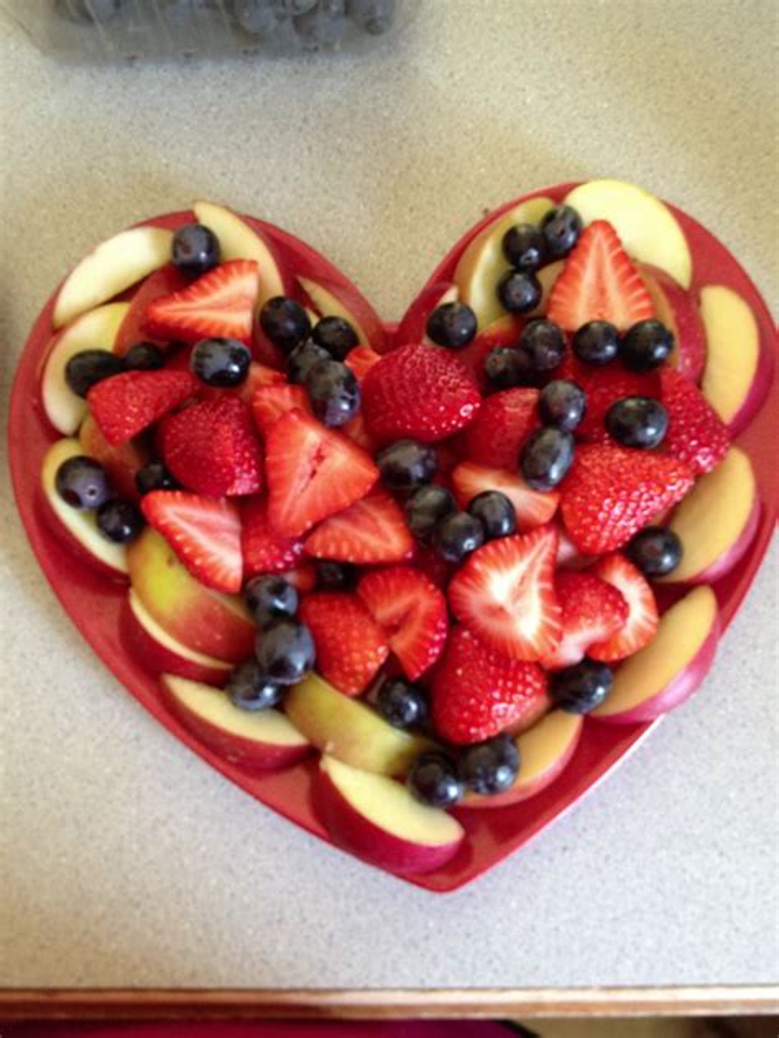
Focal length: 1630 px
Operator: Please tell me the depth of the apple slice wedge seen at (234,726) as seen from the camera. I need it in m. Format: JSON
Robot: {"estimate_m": 0.581}
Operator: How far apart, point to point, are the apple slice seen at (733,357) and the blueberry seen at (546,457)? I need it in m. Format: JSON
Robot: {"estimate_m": 0.092}
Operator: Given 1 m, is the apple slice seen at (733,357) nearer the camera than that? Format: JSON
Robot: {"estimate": true}
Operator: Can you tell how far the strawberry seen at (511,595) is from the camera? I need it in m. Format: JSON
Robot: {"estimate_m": 0.568}
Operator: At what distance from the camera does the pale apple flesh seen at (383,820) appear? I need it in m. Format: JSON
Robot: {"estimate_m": 0.564}
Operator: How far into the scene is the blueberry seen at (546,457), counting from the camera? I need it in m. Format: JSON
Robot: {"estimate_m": 0.574}
